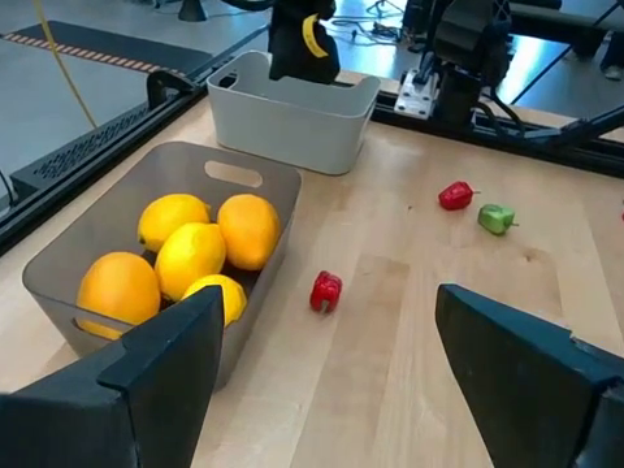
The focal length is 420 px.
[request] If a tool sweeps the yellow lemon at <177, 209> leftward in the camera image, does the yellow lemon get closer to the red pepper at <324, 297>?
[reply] no
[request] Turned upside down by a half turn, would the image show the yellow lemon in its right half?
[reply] yes
